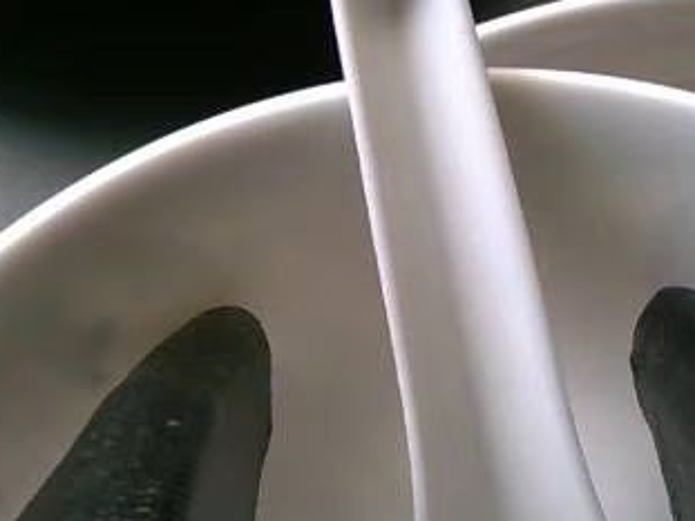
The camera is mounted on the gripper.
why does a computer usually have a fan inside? it moves air over the hot parts so they don't overheat.
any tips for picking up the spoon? grip it gently by the handle and lift slowly so it doesn't knock against the bowl and chip.
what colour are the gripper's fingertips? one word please black
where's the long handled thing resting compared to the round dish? the spoon's handle goes over the rim of the bowl, with its lower part inside it.
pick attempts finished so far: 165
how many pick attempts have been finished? 165 pick attempts
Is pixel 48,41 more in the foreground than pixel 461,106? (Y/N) N
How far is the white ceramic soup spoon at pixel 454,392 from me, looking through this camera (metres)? 0.095 metres
